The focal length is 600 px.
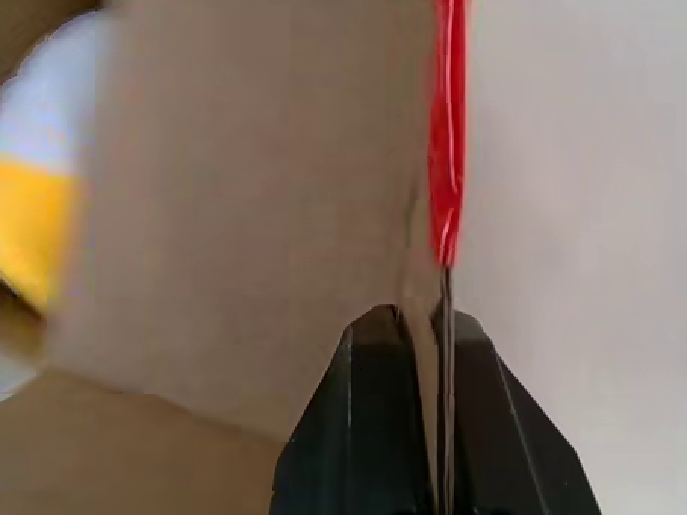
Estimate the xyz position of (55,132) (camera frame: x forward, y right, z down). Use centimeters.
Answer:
(17.1, -8.0, -3.5)

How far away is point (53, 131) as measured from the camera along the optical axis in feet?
0.56

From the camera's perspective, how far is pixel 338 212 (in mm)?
118

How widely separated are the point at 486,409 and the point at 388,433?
12 millimetres

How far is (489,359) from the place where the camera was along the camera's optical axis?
7.3 cm

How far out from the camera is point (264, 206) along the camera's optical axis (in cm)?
12.8

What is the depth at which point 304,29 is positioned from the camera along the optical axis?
123mm

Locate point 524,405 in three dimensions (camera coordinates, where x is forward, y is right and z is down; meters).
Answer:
(0.069, 0.021, 0.017)

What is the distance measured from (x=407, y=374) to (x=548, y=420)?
17 millimetres

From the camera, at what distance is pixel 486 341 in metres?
0.08

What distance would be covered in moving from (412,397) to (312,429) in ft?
0.04

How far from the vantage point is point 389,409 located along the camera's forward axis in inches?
2.61

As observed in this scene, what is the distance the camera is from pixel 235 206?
132mm

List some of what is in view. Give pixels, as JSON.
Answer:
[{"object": "red tape", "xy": [448, 91]}]
